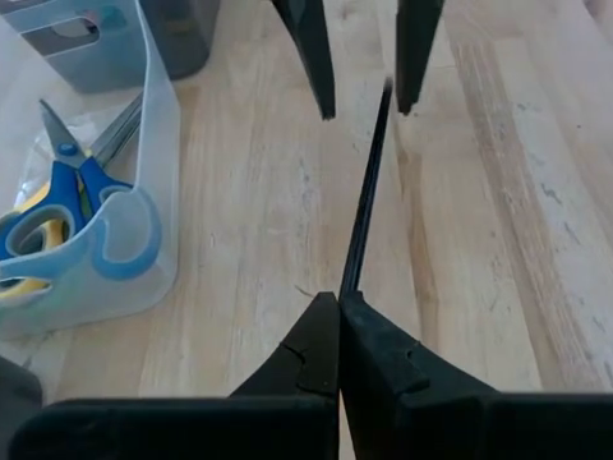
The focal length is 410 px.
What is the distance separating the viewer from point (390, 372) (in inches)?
2.53

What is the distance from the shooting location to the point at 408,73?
157 mm

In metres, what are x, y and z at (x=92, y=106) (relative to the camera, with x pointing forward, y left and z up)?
(0.335, 0.177, 0.102)

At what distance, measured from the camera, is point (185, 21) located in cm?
30.5

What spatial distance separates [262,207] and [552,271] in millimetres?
160

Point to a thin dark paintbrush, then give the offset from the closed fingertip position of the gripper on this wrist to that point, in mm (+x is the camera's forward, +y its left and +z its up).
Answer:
(365, 192), offset (132, -27, 42)

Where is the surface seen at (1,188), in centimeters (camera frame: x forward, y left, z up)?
(30.3, 23.0, 3.1)

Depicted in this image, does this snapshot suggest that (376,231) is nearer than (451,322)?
No

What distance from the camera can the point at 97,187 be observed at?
0.24m

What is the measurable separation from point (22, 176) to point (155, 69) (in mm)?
136

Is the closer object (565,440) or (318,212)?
(565,440)

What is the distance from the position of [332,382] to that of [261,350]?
0.507ft

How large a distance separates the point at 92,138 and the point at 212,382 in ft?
0.72

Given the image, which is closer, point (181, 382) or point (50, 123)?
point (181, 382)

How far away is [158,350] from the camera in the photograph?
0.712 feet

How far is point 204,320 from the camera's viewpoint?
22.2cm

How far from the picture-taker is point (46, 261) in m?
0.17

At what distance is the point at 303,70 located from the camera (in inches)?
12.46
